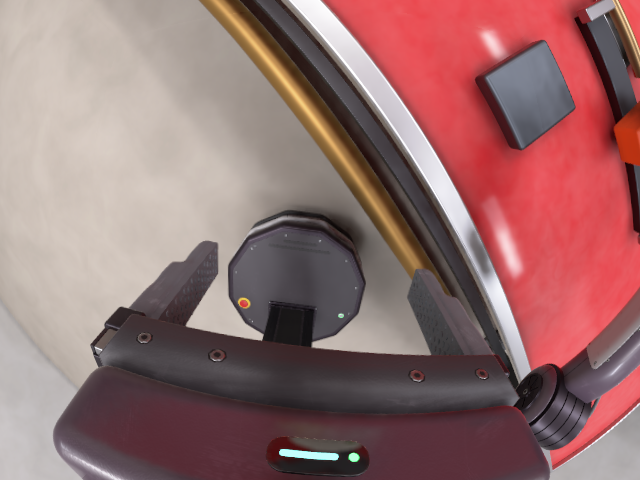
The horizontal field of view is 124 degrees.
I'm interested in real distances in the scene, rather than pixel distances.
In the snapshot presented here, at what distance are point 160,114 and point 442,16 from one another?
1189 mm

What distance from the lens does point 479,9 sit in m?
0.239

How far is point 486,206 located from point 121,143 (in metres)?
1.421

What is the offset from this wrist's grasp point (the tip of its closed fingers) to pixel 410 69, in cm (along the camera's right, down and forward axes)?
(10.1, -20.4, 11.3)

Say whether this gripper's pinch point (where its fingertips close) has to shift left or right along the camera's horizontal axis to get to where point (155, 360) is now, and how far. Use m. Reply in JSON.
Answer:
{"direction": "left", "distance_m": 0.037}

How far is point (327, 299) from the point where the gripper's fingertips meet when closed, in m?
0.935

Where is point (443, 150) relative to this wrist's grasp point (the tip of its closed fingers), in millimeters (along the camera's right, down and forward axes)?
(144, -120, 146)

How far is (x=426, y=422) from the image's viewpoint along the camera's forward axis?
5.3 cm

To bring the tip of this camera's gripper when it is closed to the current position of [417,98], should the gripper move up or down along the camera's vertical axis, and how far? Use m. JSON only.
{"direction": "up", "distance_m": 0.173}

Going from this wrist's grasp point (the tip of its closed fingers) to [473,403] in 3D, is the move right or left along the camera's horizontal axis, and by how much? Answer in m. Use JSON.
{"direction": "right", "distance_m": 0.040}

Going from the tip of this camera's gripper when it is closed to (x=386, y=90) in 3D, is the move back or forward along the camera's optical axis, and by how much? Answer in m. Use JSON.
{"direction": "forward", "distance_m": 0.100}

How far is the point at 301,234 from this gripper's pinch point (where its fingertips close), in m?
0.822

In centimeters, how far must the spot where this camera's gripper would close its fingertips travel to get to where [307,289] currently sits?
91.3

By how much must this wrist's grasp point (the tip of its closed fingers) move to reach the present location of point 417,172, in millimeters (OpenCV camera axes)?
(107, -90, 137)

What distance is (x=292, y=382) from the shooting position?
2.44 inches

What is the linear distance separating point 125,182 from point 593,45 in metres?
1.613

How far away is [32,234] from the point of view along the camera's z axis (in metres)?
1.278

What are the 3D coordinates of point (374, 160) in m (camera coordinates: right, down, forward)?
(0.217, -0.317, 1.138)

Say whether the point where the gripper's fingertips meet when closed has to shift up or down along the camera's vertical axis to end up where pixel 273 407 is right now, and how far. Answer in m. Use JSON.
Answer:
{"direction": "down", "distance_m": 0.018}

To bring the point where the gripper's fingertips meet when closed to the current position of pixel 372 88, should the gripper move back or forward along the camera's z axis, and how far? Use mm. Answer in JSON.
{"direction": "forward", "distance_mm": 99}
